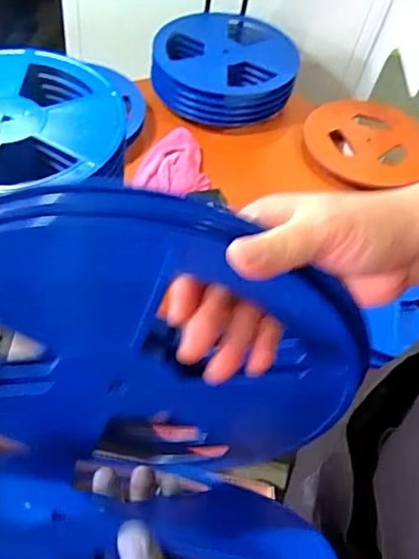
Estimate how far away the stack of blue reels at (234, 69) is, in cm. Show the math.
Edge pixels: (150, 69), (299, 69)
Actual size: about 34.1 cm
Size in the image = 299 - 150 = 149 px
Focal length: about 520 px
Depth = focal length * actual size / size in the image = 520 * 34.1 / 149 = 119.0 cm
